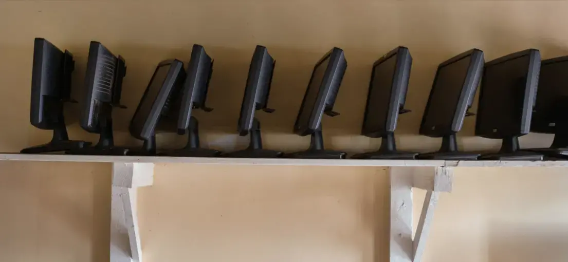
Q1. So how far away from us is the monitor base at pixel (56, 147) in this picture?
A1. approx. 5.7 feet

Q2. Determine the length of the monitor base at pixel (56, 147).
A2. approx. 0.8 feet

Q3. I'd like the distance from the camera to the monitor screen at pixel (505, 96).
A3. approx. 5.7 feet

